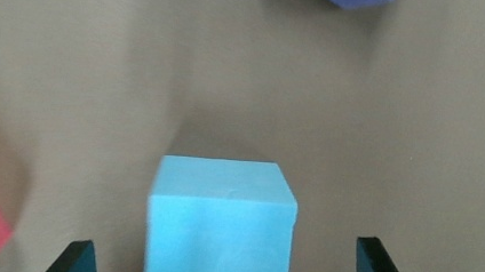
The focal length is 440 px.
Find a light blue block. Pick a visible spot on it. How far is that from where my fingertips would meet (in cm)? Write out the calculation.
Where the fingertips would meet: at (226, 246), depth ≈ 16.4 cm
Light blue block: at (221, 214), depth ≈ 17.3 cm
Ahead = object depth - fingertip depth = 17.3 - 16.4 = 0.9 cm
Right of the fingertips ≈ -0.3 cm
Down from the fingertips ≈ -0.9 cm
Total distance = sqrt(ahead^2 + right^2 + down^2) = sqrt(0.9^2 + (-0.3)^2 + (-0.9)^2) = 1.3 cm
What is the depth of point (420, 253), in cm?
25.6
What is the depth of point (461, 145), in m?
0.250
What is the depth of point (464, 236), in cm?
25.8
